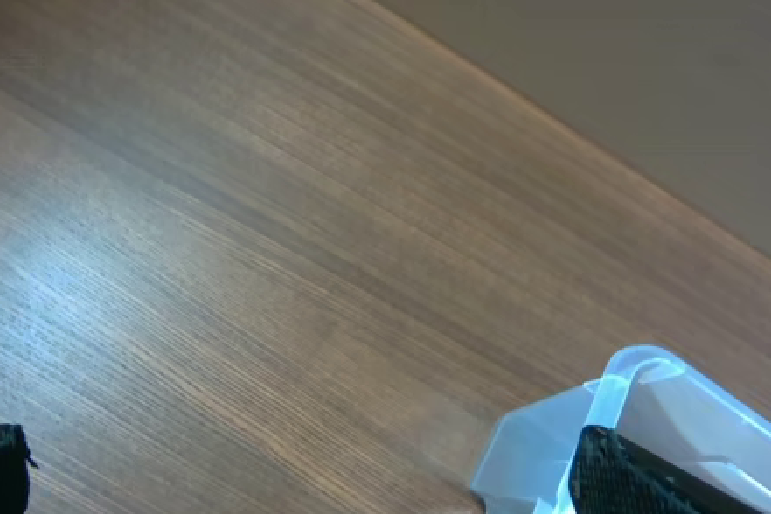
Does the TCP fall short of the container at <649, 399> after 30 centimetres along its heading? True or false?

False.

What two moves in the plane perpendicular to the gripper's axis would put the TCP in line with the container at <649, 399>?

189 millimetres to the right and 135 millimetres down.

